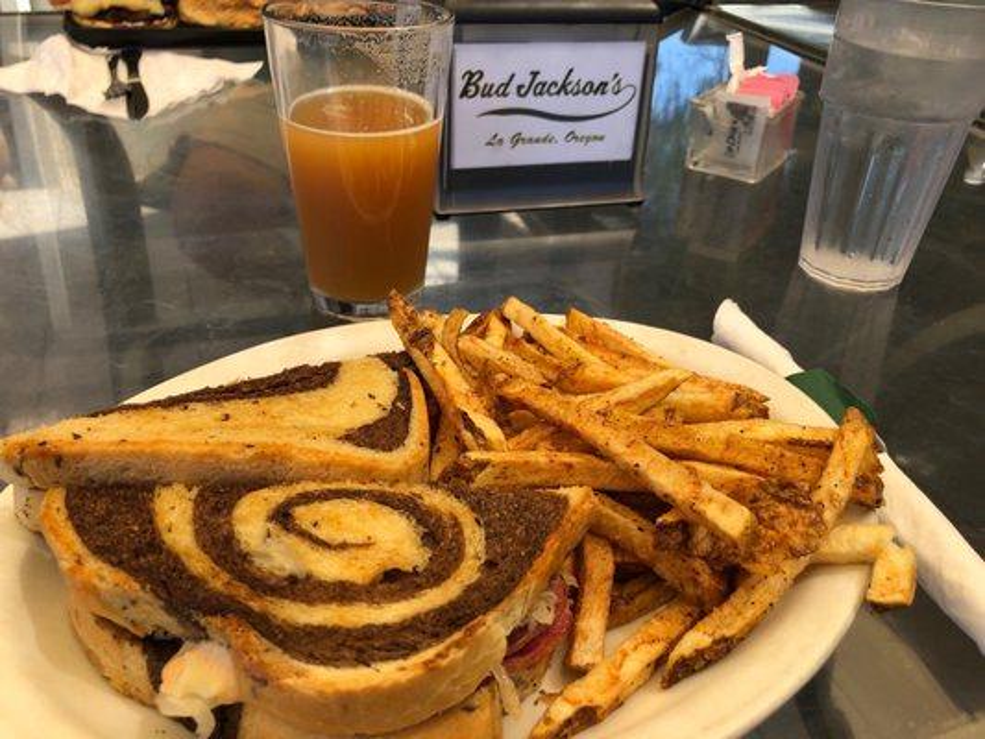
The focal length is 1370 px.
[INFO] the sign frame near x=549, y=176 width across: 5.6 inches
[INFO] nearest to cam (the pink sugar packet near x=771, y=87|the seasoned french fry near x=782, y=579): the seasoned french fry
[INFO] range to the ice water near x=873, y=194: 28.7 inches
